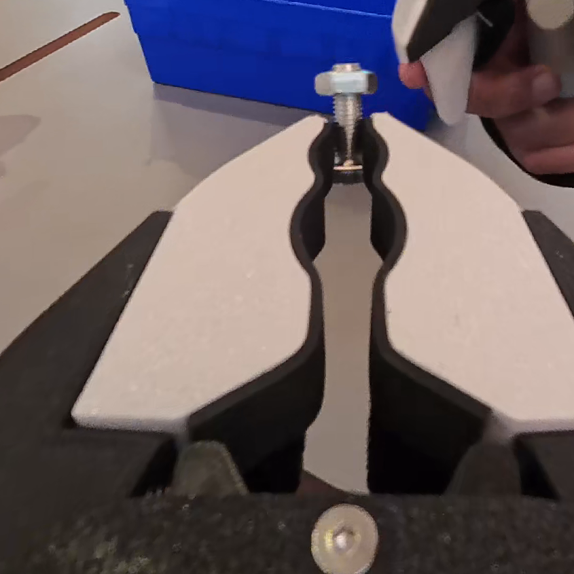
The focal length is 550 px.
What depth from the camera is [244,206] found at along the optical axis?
0.097m

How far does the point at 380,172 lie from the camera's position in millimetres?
102

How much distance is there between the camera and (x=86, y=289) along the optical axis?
86mm

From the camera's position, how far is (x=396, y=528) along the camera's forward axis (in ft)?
0.183

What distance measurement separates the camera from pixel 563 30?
18.6cm

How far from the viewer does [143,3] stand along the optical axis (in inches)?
17.08

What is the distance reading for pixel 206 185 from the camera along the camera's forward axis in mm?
102

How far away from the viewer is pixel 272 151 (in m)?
0.109
